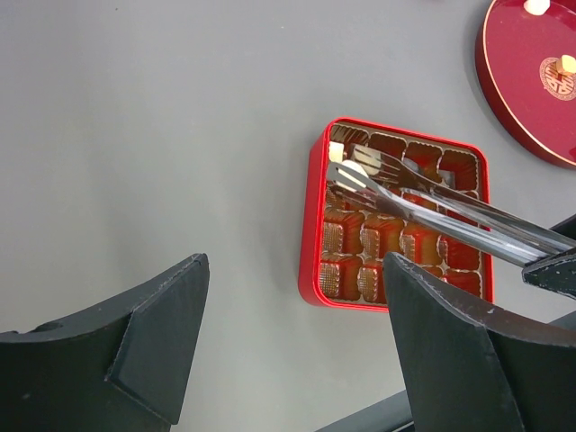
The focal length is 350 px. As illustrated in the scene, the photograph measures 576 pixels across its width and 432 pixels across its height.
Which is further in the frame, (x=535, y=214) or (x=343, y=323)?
(x=535, y=214)

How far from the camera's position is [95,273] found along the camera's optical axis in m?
0.314

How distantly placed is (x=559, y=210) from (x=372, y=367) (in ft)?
1.095

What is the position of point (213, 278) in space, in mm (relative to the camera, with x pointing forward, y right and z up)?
(338, -76, -59)

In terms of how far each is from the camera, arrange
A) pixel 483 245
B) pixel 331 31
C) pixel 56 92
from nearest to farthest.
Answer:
pixel 483 245 < pixel 56 92 < pixel 331 31

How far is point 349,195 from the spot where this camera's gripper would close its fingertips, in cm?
19.5

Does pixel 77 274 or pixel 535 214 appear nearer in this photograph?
pixel 77 274

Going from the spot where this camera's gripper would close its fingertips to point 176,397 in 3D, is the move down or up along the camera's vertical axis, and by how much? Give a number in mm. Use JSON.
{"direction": "down", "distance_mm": 39}

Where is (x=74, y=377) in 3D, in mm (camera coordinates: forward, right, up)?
(61, -39, -28)

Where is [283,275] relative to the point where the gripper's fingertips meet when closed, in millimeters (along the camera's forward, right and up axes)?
(206, -10, -40)

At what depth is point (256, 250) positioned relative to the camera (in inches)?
13.92

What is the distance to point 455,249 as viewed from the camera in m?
0.384

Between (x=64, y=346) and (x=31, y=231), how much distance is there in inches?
12.41

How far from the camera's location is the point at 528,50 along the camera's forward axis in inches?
20.01

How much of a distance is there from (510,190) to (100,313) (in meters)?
0.493

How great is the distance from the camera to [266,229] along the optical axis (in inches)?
14.21

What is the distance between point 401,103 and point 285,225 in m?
0.220

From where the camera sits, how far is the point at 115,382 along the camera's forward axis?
75 mm

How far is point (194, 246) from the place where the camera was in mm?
340

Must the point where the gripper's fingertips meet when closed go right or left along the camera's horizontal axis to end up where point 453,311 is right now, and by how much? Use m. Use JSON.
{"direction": "right", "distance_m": 0.037}

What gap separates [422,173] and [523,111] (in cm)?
21.1

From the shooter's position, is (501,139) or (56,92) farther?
(501,139)

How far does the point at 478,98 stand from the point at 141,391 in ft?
1.706

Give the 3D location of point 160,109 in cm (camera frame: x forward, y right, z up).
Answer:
(36.2, -13.6, 11.1)

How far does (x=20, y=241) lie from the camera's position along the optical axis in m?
0.305

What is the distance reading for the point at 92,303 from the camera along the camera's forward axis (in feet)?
1.009

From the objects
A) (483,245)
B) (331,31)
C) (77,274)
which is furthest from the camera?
(331,31)
